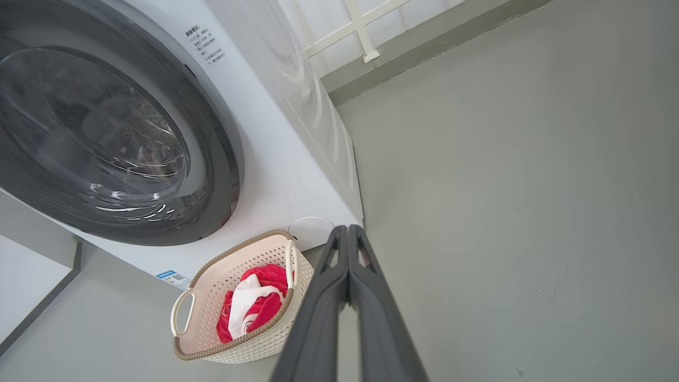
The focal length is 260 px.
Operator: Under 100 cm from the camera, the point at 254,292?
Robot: Yes
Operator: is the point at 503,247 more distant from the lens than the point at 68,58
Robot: Yes
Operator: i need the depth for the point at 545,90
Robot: 69.3 cm
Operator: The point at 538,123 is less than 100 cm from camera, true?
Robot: Yes
